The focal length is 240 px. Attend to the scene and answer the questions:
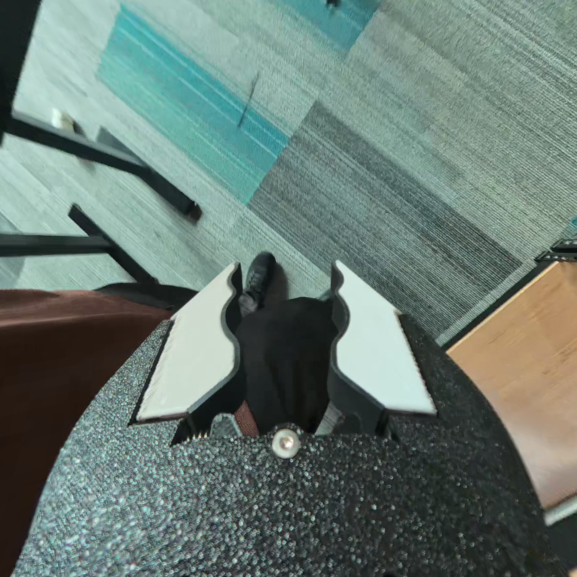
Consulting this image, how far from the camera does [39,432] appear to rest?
5.89 inches

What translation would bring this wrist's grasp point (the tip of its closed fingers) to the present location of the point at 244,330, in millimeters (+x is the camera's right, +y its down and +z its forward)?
(-63, 76, 200)

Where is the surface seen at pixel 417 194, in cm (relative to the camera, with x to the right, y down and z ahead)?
(45.4, -33.1, 85.4)

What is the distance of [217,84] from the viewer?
3.135 feet

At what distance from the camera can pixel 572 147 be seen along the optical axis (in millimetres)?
731

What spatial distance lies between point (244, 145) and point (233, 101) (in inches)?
6.55

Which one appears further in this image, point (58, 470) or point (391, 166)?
point (391, 166)

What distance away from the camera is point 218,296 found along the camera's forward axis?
10.4 cm

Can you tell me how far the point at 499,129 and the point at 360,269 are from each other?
60.5 cm

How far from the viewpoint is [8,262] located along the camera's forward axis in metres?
1.42

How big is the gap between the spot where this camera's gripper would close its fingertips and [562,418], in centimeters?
115.6

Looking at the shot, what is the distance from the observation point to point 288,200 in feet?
3.18

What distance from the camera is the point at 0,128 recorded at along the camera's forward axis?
416 mm

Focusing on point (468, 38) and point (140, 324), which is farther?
point (468, 38)

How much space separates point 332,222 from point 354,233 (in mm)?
93

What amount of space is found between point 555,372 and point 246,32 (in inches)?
61.84

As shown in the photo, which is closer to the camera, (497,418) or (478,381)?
(497,418)

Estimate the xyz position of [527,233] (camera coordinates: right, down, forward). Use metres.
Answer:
(0.785, -0.181, 0.794)

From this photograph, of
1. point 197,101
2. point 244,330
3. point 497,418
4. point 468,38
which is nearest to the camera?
point 497,418

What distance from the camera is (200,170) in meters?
1.04

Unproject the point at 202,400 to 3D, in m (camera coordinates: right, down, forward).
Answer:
(-0.023, 0.029, 0.064)

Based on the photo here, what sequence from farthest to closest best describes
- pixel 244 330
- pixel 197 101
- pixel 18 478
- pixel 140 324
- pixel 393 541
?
1. pixel 197 101
2. pixel 244 330
3. pixel 140 324
4. pixel 18 478
5. pixel 393 541

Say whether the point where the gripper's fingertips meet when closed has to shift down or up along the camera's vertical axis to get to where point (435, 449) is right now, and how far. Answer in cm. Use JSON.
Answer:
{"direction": "down", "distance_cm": 5.0}

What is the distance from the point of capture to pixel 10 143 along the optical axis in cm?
126.8

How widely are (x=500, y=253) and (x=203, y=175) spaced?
45.72 inches

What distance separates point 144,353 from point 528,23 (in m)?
1.26

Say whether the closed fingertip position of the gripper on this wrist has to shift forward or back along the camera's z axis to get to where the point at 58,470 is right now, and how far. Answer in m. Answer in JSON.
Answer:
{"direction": "back", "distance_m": 0.101}
